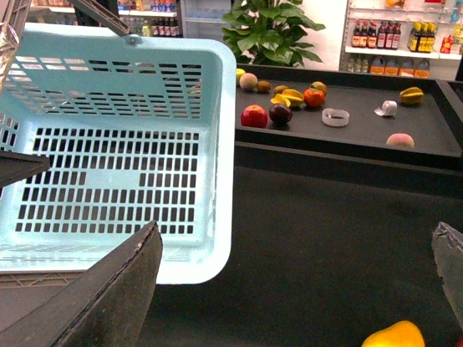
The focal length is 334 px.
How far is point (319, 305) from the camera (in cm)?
56.4
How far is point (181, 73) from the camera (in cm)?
42.8
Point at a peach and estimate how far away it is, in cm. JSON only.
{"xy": [400, 140], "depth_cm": 99.3}
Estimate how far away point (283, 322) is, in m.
0.540
